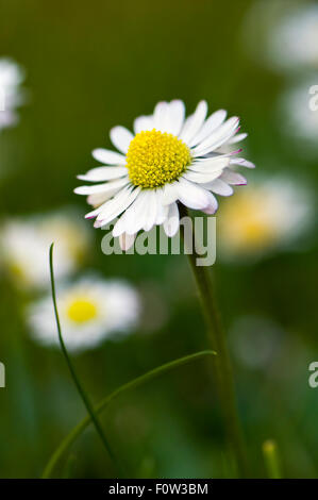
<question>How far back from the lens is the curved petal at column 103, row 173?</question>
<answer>0.123 metres</answer>
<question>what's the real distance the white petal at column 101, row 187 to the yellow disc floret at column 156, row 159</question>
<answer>0.008 metres</answer>
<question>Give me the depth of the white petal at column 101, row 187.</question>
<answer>0.120 metres</answer>
